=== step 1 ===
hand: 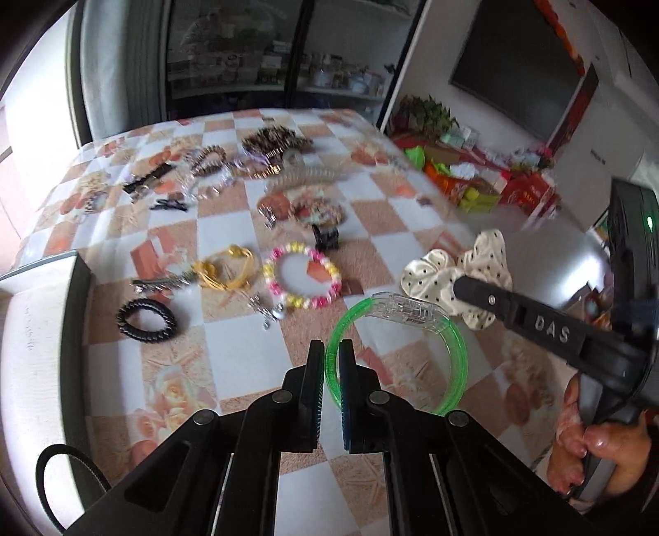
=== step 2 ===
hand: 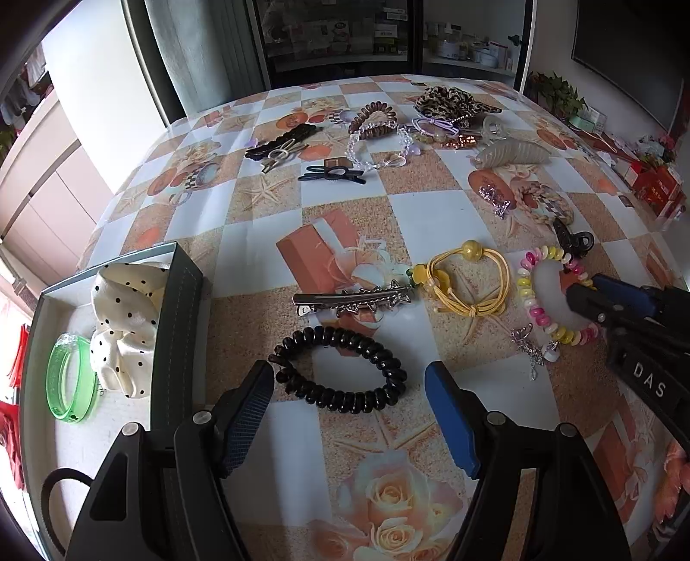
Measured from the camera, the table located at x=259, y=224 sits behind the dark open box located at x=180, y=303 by 54 mm.
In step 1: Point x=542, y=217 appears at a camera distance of 2091 mm.
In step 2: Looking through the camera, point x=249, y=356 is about 134 mm away.
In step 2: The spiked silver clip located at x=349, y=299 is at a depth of 140 mm.
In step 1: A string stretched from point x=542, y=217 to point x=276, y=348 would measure 3181 mm.
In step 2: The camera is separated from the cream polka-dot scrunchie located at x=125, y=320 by 98 mm.
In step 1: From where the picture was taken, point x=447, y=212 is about 354 mm away.
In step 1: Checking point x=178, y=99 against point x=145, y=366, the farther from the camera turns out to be point x=178, y=99.
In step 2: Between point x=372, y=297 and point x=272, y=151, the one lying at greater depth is point x=272, y=151.
